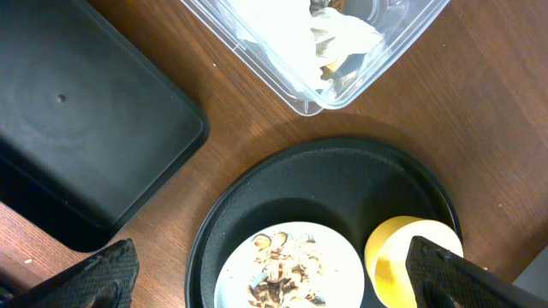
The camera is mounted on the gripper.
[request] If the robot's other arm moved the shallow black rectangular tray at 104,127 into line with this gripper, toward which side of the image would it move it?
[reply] right
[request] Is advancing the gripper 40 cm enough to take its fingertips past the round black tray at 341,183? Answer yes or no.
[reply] yes
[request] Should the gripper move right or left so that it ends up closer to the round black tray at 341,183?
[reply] right
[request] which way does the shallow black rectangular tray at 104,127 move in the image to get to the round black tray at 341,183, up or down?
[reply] down
